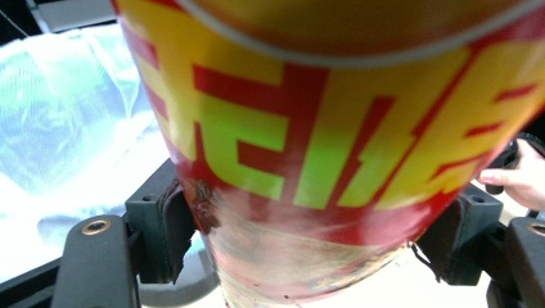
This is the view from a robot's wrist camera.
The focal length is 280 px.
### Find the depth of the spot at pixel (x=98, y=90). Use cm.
30.4 cm

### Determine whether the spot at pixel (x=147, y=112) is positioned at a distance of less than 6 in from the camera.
no

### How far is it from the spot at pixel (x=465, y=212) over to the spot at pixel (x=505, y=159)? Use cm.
42.6 cm

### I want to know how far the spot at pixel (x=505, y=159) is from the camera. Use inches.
15.4 in

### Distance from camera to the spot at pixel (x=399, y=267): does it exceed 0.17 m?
yes

